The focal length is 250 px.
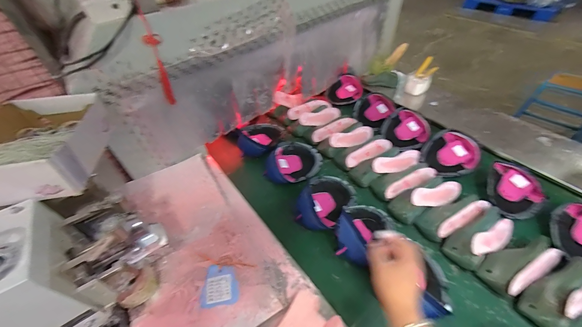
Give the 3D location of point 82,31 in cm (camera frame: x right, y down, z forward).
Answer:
(-46.9, -29.6, 56.3)

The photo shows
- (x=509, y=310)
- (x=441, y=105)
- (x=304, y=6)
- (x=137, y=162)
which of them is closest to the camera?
(x=509, y=310)

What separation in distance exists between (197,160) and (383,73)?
949 mm

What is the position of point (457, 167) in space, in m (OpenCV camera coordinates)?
(0.553, 0.013, 0.832)

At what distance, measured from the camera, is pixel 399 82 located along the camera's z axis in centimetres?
120.3

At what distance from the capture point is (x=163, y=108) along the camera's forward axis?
2.237ft

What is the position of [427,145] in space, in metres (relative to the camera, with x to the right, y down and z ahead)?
(0.466, -0.062, 0.857)

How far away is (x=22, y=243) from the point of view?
1.211 feet

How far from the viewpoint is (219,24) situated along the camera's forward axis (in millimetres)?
683

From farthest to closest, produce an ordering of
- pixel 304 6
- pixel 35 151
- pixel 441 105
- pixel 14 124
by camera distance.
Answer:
pixel 441 105, pixel 304 6, pixel 14 124, pixel 35 151

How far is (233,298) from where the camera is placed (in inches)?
21.83

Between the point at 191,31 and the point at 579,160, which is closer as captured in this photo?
the point at 191,31

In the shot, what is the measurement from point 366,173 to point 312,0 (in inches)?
23.74

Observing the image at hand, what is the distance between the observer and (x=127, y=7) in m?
0.54

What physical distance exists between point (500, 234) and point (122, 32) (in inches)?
39.74

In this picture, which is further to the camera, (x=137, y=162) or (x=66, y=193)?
(x=137, y=162)

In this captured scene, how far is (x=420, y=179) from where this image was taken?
0.77 meters

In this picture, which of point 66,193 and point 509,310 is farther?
point 509,310

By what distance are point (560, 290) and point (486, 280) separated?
13.3 cm

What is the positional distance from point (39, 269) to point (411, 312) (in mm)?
607

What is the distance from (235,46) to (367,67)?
0.75 meters

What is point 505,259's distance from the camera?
1.925 ft

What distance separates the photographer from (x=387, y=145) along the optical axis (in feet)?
2.78
